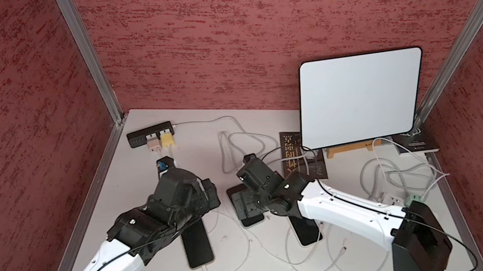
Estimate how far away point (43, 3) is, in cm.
83.5
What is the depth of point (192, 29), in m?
0.986
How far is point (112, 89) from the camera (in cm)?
117.5
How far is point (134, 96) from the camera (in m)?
1.209
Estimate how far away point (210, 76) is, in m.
1.134
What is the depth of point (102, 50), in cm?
105.1
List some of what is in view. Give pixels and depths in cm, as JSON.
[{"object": "wooden panel stand", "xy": [331, 153], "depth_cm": 108.2}, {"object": "dark book", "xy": [293, 154], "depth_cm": 109.8}]
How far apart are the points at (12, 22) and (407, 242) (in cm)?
92.6
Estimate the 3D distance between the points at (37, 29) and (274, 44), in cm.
66.0
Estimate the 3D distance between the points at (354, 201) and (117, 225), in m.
0.398
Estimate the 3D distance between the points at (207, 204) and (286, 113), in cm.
67.0
